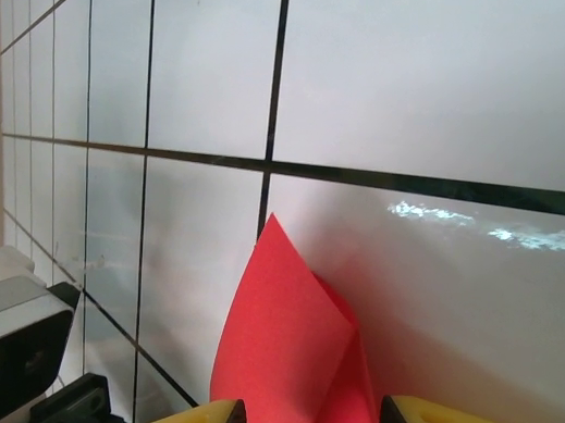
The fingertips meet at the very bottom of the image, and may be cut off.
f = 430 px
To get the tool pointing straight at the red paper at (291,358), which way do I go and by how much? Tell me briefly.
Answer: You'd go 0.2 inches left and 0.0 inches up.
